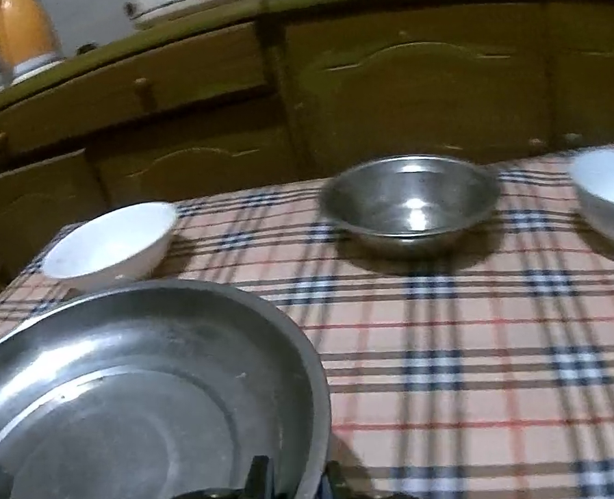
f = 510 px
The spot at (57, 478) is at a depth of 17.8 cm.
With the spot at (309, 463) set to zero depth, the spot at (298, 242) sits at 38.2 cm.
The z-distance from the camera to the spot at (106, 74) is 75.9 cm.
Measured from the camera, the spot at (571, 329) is 32.8 cm away.
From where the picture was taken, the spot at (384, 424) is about 28.8 cm away.
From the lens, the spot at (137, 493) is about 16.8 cm away.
